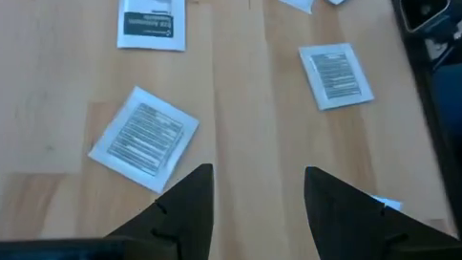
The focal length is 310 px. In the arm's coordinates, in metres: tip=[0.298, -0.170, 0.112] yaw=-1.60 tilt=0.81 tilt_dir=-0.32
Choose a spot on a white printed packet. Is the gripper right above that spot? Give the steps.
White printed packet: at (143, 141)
Spot straight below the gripper: (206, 217)
Error right in the image ~ -0.044 m
Error up in the image ~ 0.047 m
Image right, in the arm's axes = (cos(yaw), sin(yaw)) = (cos(-1.60), sin(-1.60)) = (-0.029, -1.000)
Image up, in the arm's axes = (-sin(yaw), cos(yaw)) = (1.000, -0.029)
Move = error right * image right + error up * image up = -0.044 * (-0.029, -1.000) + 0.047 * (1.000, -0.029) = (0.048, 0.043) m
New position = tip + move = (0.298, -0.170) + (0.048, 0.043) = (0.346, -0.127) m
Distance to move = sqrt(0.048**2 + 0.043**2) = 0.064 m
Lined up (within 0.02 m)? 0.064 >= 0.02, so no
